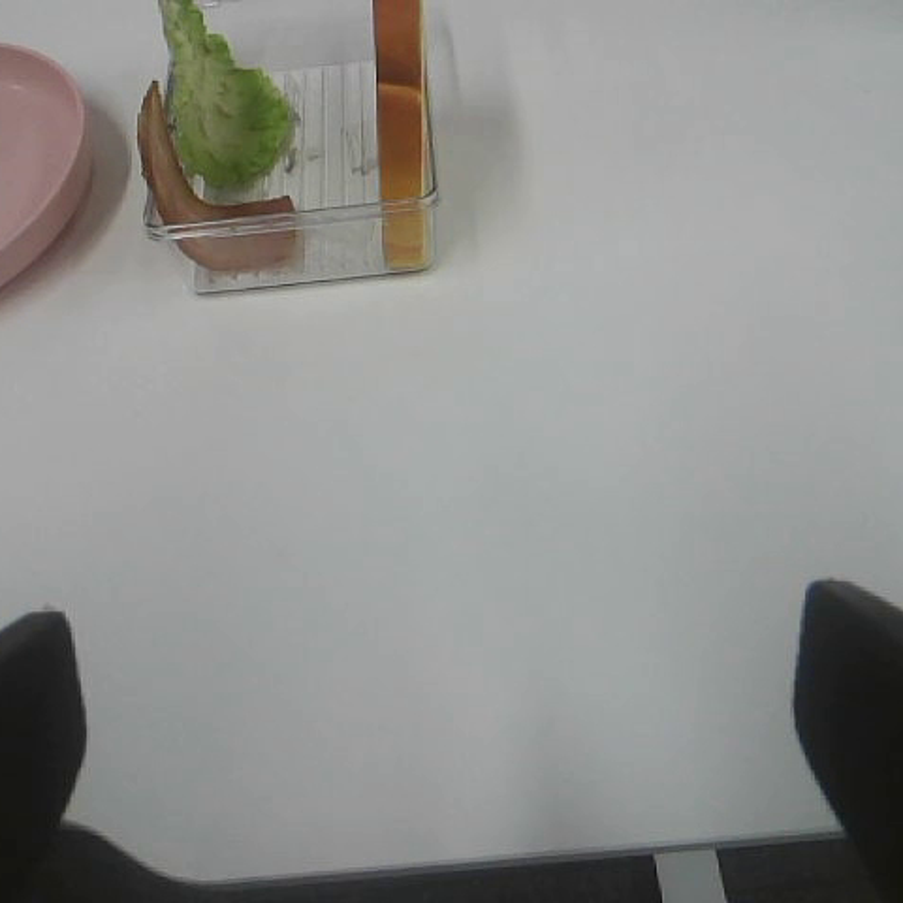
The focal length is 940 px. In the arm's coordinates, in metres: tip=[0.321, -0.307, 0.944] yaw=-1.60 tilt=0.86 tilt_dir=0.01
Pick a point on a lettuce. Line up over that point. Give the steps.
Lettuce: pixel (226, 113)
Going straight down, the gripper lands at: (431, 823)
Offset right in the picture ≈ -0.103 m
Offset up in the picture ≈ 0.336 m
Picture right, in the arm's axes = (cos(yaw), sin(yaw)) = (cos(-1.60), sin(-1.60)) = (-0.029, -1.000)
Picture up, in the arm's axes = (-sin(yaw), cos(yaw)) = (1.000, -0.029)
Move = offset right · picture right + offset up · picture up = -0.103 · (-0.029, -1.000) + 0.336 · (1.000, -0.029) = (0.339, 0.093) m
New position = tip + move = (0.321, -0.307) + (0.339, 0.093) = (0.660, -0.214) m
Distance to move = √(0.339² + 0.093²) = 0.352 m
Lined up before the move (within 0.02 m)? 0.352 ≥ 0.02, so no
